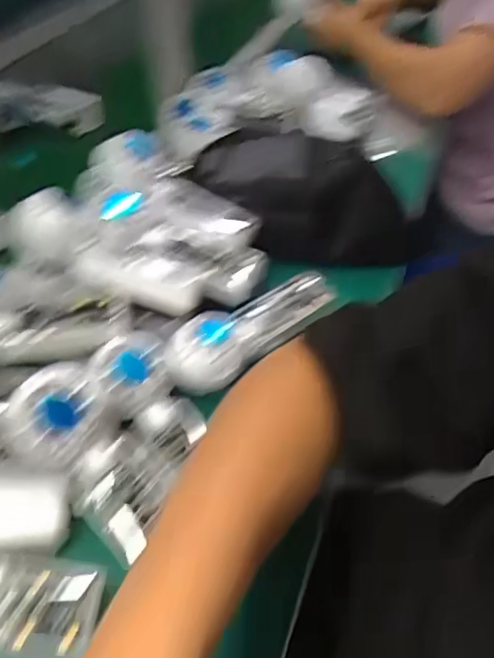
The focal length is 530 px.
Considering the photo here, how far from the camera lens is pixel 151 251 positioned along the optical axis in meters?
0.487

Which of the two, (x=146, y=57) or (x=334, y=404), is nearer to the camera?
(x=334, y=404)

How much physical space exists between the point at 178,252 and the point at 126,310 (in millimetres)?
80

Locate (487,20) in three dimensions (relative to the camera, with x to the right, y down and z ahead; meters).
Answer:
(0.303, -0.390, 0.663)

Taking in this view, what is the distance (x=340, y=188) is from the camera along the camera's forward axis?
56.9 centimetres

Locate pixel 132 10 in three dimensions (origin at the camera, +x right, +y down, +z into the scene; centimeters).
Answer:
(-16.8, -47.0, 77.5)

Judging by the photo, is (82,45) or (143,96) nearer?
(82,45)

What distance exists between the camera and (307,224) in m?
0.567

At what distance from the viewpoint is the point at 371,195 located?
0.602 metres

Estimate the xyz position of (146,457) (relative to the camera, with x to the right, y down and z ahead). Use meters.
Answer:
(-0.074, 0.095, 0.388)

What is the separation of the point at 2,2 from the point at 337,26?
2.272 ft

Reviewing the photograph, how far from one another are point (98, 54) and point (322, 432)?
3.299 ft

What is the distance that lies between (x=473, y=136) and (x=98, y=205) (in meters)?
0.607

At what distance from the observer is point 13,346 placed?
0.422 m

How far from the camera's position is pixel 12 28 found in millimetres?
1115

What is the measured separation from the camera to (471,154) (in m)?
0.836

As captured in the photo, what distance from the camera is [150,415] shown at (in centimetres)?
41.8

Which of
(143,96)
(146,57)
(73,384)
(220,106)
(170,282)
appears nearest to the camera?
(73,384)

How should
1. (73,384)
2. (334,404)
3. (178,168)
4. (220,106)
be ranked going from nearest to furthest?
(334,404) < (73,384) < (178,168) < (220,106)

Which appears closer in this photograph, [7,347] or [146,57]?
[7,347]

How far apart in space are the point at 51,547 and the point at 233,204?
1.169ft

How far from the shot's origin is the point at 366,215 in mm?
611

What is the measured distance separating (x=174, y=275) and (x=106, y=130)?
0.360 m
